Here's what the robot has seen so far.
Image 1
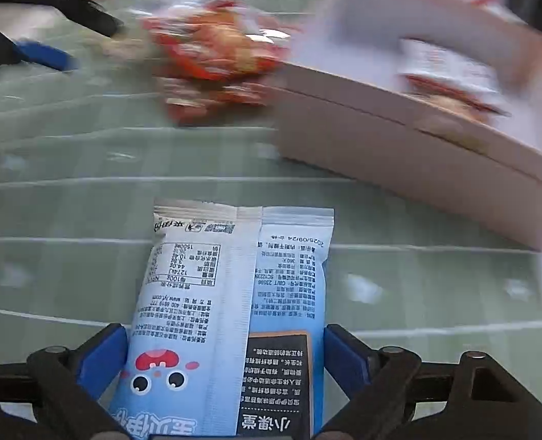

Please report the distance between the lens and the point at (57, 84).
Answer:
31.3 cm.
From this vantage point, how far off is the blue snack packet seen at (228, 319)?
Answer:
12.9 cm.
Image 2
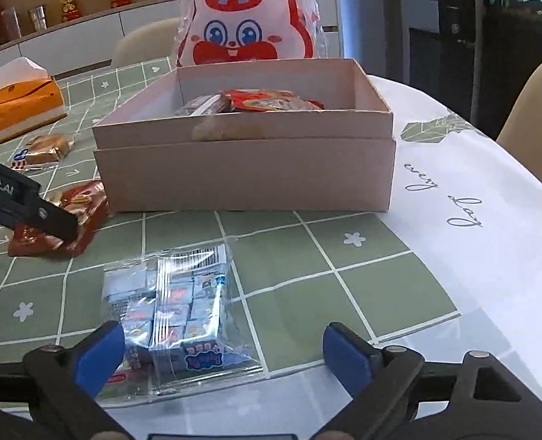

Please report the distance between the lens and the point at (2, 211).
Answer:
15.9 cm.
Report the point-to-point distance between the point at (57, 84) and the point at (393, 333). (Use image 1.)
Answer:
35.4 cm.
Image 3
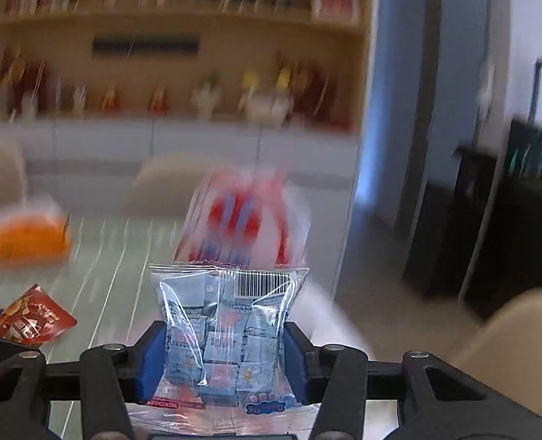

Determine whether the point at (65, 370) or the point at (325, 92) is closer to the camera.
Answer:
The point at (65, 370).
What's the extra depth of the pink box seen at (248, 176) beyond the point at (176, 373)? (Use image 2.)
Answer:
9.6 cm.
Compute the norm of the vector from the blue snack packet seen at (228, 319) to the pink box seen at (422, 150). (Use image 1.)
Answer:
13.7 cm.
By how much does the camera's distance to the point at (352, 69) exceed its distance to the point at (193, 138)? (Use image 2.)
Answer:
14.4 cm.
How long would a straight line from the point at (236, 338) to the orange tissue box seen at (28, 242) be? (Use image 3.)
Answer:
62.7 cm.
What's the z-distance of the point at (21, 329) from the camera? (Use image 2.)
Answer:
17.1 cm.
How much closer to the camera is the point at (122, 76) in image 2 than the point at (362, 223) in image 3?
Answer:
290.5 cm.
